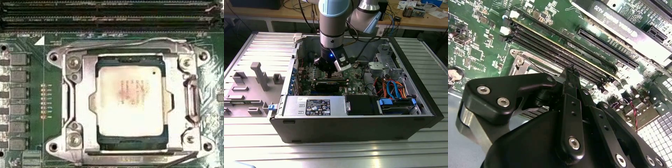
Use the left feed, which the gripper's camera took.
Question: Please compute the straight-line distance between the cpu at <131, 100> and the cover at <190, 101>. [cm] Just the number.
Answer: 3.7

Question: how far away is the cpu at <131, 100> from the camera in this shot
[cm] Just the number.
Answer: 19.7

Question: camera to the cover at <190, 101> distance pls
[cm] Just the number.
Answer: 20.2

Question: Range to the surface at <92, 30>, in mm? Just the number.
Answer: 205

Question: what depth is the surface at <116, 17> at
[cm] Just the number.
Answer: 20.8

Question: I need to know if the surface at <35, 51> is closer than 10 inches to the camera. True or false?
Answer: true

